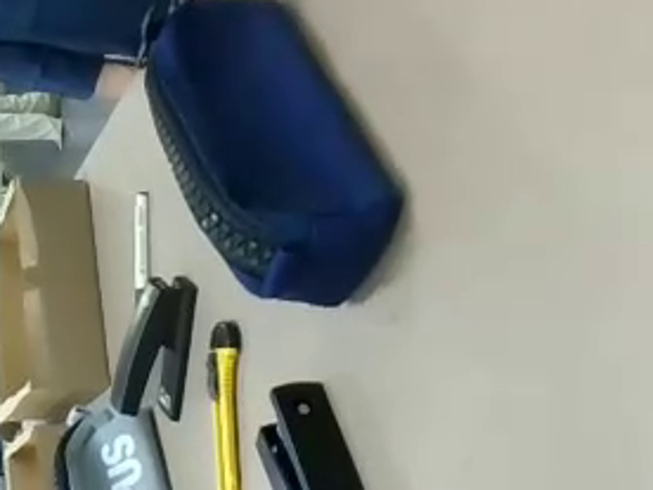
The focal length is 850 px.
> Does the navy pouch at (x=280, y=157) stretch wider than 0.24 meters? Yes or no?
no
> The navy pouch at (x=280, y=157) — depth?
approx. 17.3 inches
